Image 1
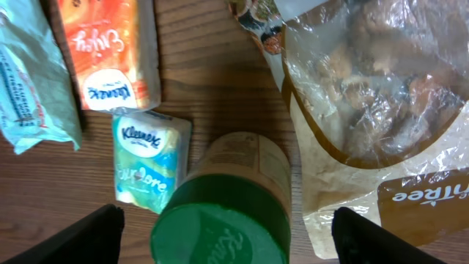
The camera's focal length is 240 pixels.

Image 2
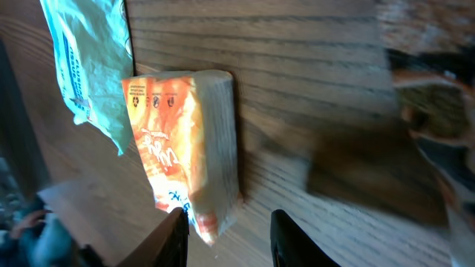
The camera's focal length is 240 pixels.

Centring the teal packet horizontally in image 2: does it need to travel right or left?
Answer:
right
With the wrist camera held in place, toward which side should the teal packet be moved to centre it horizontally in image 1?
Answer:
right
